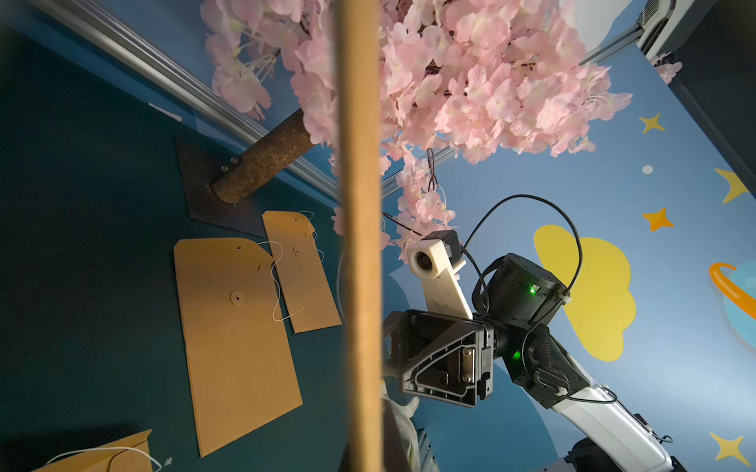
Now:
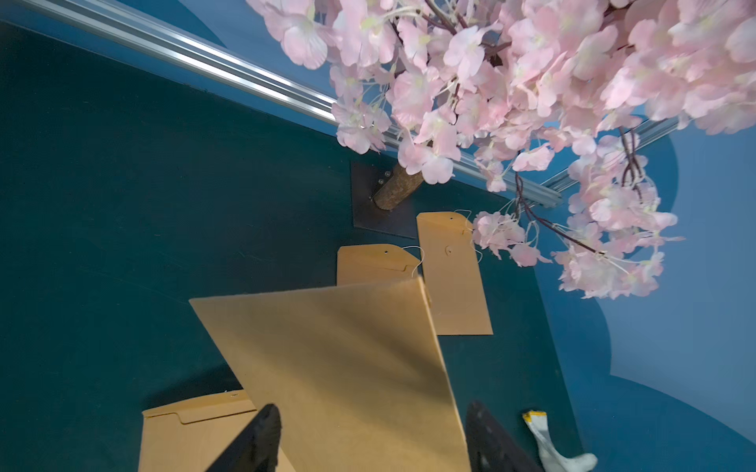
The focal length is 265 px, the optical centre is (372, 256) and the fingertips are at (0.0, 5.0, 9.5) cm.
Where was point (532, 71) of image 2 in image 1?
[396, 88]
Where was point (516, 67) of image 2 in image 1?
[389, 78]
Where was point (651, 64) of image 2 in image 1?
[457, 106]
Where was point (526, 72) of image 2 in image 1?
[393, 86]
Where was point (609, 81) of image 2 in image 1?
[438, 111]
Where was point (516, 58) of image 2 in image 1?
[390, 72]
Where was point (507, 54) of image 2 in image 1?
[384, 66]
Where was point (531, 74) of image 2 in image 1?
[395, 90]
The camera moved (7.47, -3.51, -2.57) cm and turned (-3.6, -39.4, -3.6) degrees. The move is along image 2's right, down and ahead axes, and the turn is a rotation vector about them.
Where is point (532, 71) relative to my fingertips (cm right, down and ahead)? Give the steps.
Match in image 1: (396, 88)
Lens distortion: small
Corrected for the turn = (396, 88) rotated by (3.6, 39.4, 3.6) degrees = (663, -8)
Disparity in x = 663 - 532 = 131 px
Pixels from centre = 663 - 372 = 291 px
Depth = (focal length · move right - pixels from centre · move ahead) / disparity = (265 · 7.47 - 291 · (-2.57)) / 131 = (1979.55 - (-747.87)) / 131 = 2727.42 / 131 = 20.8 cm
Right of the camera ≈ 12.6 cm
Down from the camera ≈ -13.6 cm
Offset = (right, down, depth) - fingertips = (12.6, -13.6, 20.8) - (0.0, 5.0, 9.5) = (12.6, -18.6, 11.3) cm
Would the fingertips close on that exact spot? no
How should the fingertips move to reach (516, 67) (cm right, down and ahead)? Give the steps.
Match in image 1: (389, 78)
Lens distortion: small
Corrected for the turn = (389, 78) rotated by (3.6, 39.4, 3.6) degrees = (650, -18)
Disparity in x = 650 - 516 = 134 px
Pixels from centre = 650 - 372 = 278 px
Depth = (focal length · move right - pixels from centre · move ahead) / disparity = (265 · 7.47 - 278 · (-2.57)) / 134 = (1979.55 - (-714.46)) / 134 = 2694.01 / 134 = 20.1 cm
Right of the camera ≈ 10.9 cm
Down from the camera ≈ -13.5 cm
Offset = (right, down, depth) - fingertips = (10.9, -13.5, 20.1) - (0.0, 5.0, 9.5) = (10.9, -18.5, 10.6) cm
Would the fingertips close on that exact spot? no
